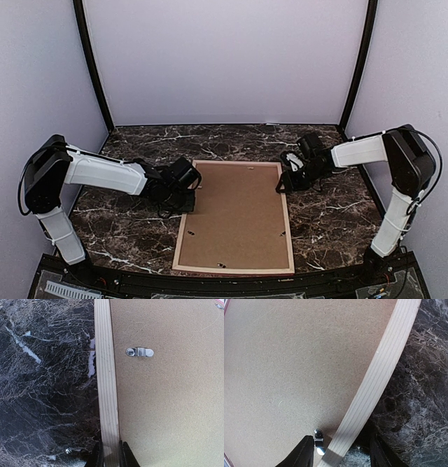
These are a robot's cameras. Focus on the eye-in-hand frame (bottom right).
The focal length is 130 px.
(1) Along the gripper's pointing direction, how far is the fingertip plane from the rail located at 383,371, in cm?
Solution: approximately 1.7cm
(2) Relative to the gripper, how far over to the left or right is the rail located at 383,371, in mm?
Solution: 28mm to the right
